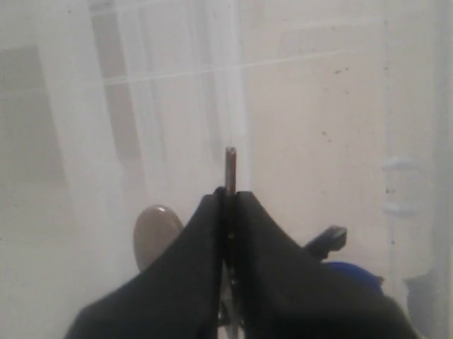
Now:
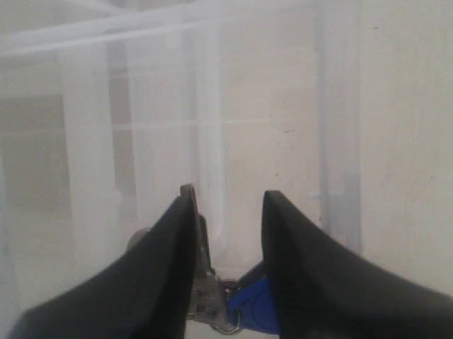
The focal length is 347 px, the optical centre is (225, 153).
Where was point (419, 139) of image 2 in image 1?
out of view
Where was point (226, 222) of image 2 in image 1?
[254, 190]
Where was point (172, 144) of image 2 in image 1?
[181, 97]
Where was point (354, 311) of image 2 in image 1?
on the gripper
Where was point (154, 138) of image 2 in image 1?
[159, 92]
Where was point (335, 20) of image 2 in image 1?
out of view
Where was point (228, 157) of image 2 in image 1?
[253, 109]
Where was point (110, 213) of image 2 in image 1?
[116, 184]
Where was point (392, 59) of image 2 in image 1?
out of view
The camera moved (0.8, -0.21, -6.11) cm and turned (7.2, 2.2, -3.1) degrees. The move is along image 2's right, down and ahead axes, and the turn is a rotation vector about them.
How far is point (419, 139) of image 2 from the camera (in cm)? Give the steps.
Match in image 1: out of view, so can't triangulate
Depth ≈ 25.4 cm
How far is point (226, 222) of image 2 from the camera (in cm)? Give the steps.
Match in image 1: (254, 190)
Lens distortion: small
With the camera's turn undone = (254, 190) rotated by (-7.2, -2.2, 3.1) degrees = (238, 236)
Disparity in y = 236 − 222 = 14 px
Pixels from centre = 236 − 153 = 83 px
Depth = (focal length × move down − pixels from centre × move ahead) ÷ disparity = (347 × (-0.21) − 83 × (-6.11)) ÷ 14 = (-72.87 − (-507.13)) ÷ 14 = 434.26 ÷ 14 = 31.0 cm
